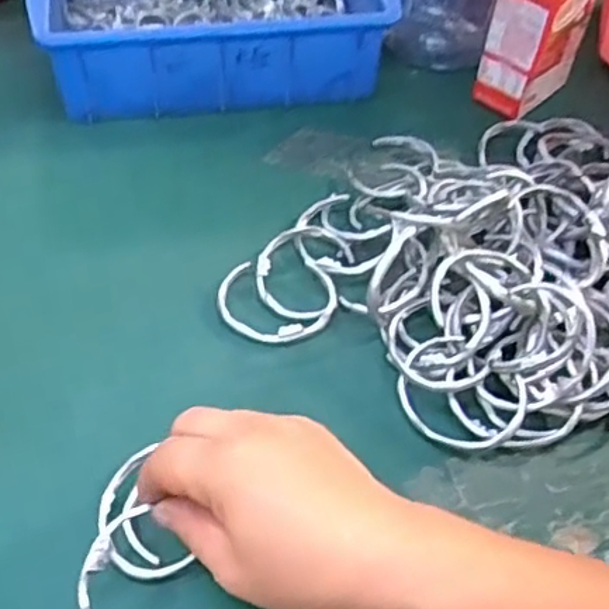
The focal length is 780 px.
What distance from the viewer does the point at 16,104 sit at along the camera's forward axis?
1.820 ft

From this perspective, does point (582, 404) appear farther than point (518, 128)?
No

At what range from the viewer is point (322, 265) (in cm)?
46.3

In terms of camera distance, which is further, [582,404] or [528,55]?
[528,55]

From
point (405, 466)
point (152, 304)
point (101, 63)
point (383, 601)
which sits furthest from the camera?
point (101, 63)

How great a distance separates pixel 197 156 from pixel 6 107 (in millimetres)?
151

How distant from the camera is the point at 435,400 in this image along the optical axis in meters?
0.415

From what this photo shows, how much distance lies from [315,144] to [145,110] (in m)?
0.119

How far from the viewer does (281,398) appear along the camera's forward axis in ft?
1.362

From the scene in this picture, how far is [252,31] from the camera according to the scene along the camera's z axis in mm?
517

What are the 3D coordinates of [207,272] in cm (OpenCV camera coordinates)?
(-5.8, -1.9, 46.3)

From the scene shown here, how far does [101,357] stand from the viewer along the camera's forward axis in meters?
0.427

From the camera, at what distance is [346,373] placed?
429 millimetres

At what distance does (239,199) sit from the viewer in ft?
1.641

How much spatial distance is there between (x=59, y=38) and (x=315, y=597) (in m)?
0.383

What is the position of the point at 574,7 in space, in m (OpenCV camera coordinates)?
(0.175, -0.192, 0.530)

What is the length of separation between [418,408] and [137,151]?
254 mm

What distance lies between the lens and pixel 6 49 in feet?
1.962

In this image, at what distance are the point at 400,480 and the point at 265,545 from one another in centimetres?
12.7

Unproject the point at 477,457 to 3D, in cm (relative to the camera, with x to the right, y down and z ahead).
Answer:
(8.8, 7.8, 40.0)

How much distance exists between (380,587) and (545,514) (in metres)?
0.134

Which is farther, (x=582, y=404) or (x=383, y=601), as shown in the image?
(x=582, y=404)

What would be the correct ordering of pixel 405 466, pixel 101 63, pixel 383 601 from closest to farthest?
1. pixel 383 601
2. pixel 405 466
3. pixel 101 63
